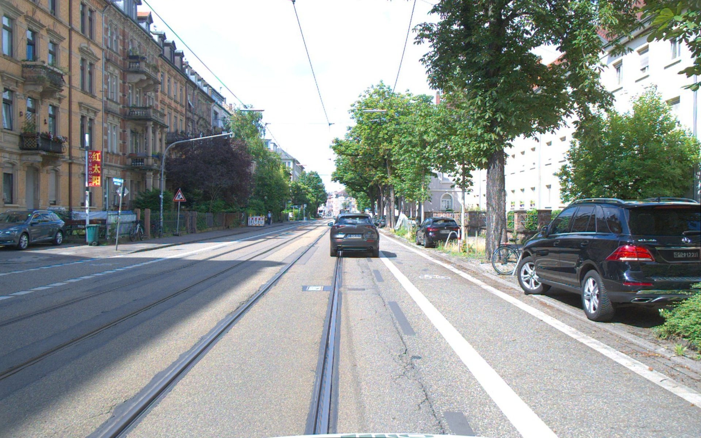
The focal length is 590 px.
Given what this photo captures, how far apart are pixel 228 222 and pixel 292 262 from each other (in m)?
40.1

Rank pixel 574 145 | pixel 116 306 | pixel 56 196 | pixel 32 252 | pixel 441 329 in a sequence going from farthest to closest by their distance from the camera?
pixel 56 196 > pixel 574 145 > pixel 32 252 > pixel 116 306 > pixel 441 329

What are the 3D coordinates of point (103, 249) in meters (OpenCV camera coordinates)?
(-10.54, 1.37, 24.62)

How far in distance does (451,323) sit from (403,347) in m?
1.74

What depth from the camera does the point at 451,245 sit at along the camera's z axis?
24724mm

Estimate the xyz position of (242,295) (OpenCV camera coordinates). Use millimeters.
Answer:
(-2097, 1409, 10855)

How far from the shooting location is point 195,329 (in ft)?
25.2

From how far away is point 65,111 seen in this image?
36449 mm

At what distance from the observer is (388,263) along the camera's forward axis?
1811 cm

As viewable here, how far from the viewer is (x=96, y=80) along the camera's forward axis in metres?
40.6

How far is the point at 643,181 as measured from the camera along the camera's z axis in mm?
23855

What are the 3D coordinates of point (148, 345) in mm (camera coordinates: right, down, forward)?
(-2377, 1417, 6729)

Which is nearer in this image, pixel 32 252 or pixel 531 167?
pixel 32 252

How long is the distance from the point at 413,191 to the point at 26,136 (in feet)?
79.9

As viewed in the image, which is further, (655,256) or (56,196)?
(56,196)

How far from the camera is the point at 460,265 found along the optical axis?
18.2 metres

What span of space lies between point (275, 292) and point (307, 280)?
224 centimetres

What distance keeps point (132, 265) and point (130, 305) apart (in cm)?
831

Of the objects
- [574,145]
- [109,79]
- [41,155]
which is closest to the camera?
[574,145]

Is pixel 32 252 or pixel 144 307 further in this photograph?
pixel 32 252

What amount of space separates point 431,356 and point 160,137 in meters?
47.3

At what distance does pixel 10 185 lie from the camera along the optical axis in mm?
31040

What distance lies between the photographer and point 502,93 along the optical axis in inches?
665
